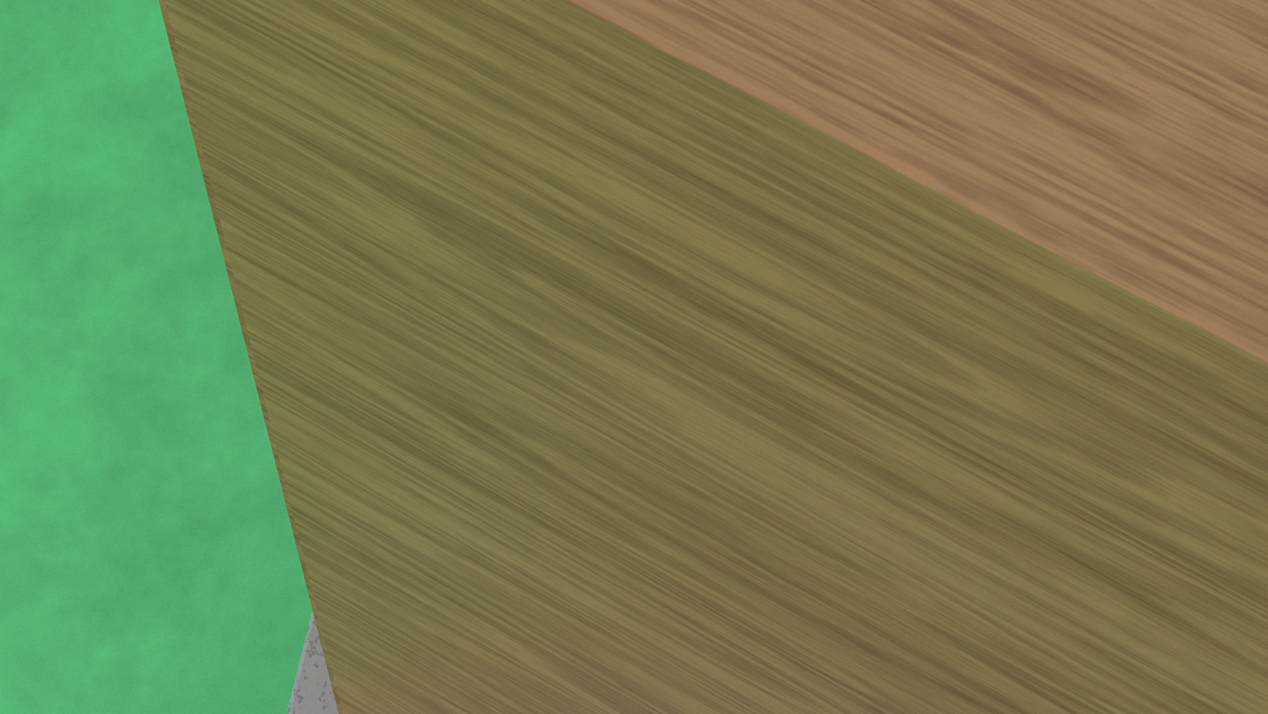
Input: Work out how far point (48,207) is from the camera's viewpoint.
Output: Approx. 79.0 inches
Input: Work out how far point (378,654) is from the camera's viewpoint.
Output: Approx. 40.2 inches
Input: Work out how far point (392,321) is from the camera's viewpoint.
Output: Approx. 30.3 inches
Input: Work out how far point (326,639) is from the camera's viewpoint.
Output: Approx. 41.0 inches
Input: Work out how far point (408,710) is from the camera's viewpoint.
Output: Approx. 41.6 inches
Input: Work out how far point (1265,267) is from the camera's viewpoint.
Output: Approx. 21.9 inches
